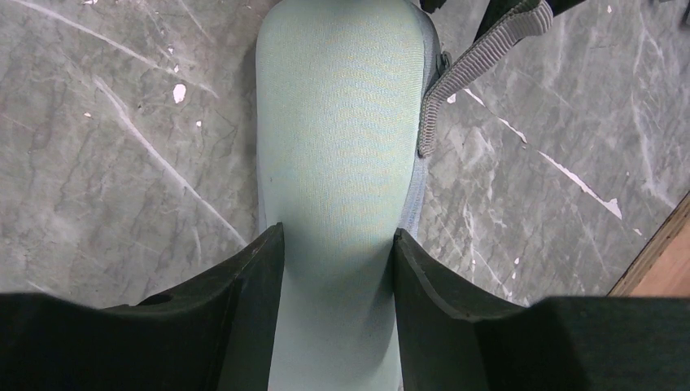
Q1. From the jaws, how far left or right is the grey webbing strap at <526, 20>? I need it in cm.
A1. 7 cm right.

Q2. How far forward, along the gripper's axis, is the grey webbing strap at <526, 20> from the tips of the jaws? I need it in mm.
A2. 43 mm.

